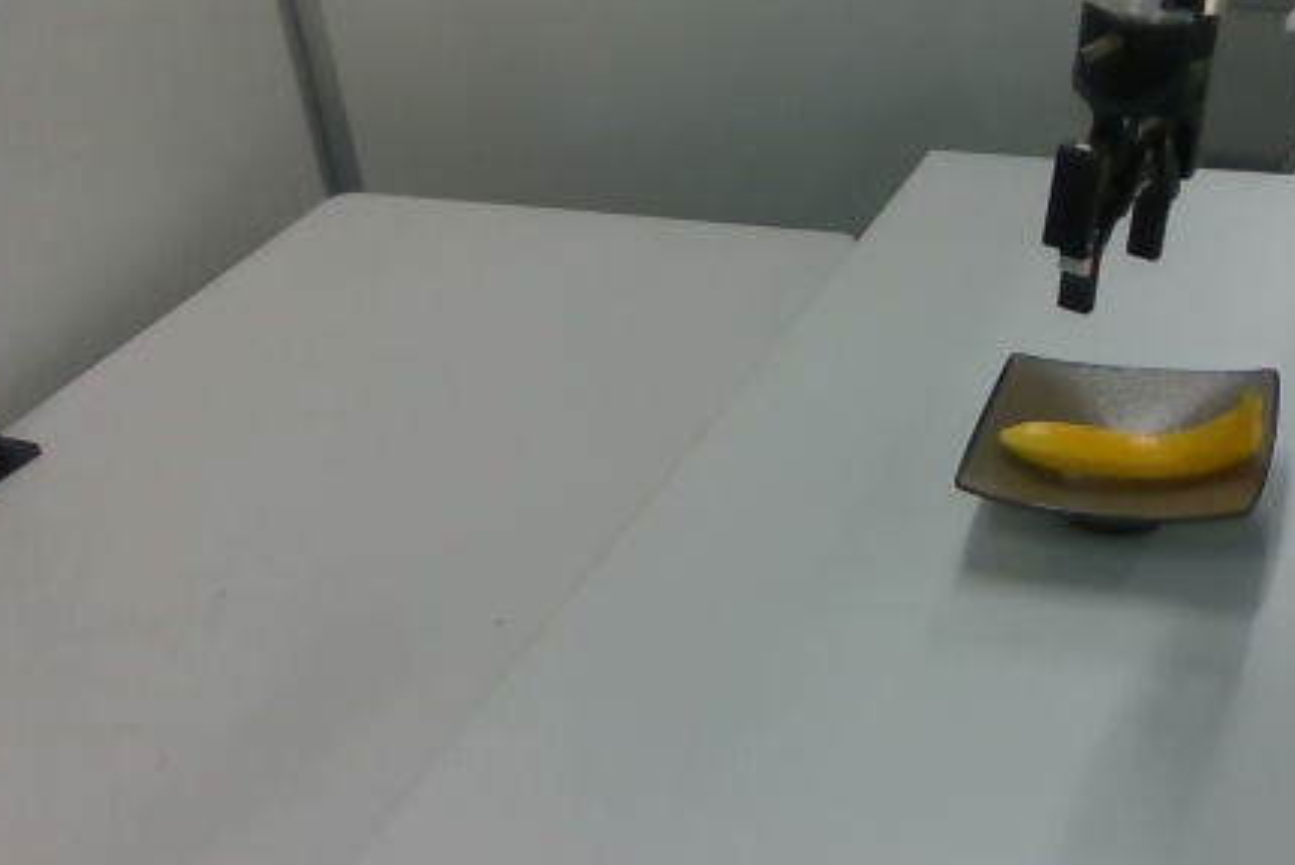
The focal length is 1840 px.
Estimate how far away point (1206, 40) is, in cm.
100.3
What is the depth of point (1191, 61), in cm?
100.2
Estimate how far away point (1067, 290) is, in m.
1.07
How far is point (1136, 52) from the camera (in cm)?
99.4
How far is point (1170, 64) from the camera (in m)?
1.00
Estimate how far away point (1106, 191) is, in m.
1.06
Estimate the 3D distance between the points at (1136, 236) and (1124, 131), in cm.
12.3
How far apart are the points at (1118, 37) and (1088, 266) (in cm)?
12.6
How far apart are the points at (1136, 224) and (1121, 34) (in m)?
0.15
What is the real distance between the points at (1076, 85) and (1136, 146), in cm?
4.8
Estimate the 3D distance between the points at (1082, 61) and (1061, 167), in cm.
6.2
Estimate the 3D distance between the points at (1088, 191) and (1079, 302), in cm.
7.6
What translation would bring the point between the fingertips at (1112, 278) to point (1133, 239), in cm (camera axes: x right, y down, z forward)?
1.7, -3.0, 2.8
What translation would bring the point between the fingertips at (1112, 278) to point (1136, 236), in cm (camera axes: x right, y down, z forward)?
1.9, -3.1, 2.5
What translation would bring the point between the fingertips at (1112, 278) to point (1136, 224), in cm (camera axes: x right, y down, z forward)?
1.8, -3.8, 2.1
